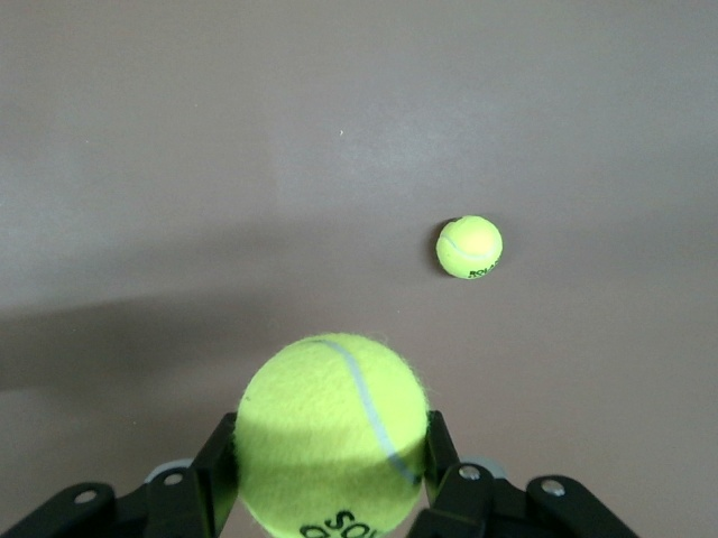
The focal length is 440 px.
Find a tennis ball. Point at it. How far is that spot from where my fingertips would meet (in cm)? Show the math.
Where the fingertips would meet: at (333, 428), depth ≈ 16.4 cm
Tennis ball: at (332, 415), depth ≈ 13.1 cm
Forward = object depth − fingertip depth = 13.1 − 16.4 = -3.3 cm
Right of the fingertips ≈ 0.2 cm
Down from the fingertips ≈ -1.6 cm
Straight-line distance = √(forward² + right² + down²) = √((-3.3)² + 0.2² + (-1.6)²) = 3.7 cm
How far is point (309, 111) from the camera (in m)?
0.458
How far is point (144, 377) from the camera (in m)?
0.495
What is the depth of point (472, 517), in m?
0.092
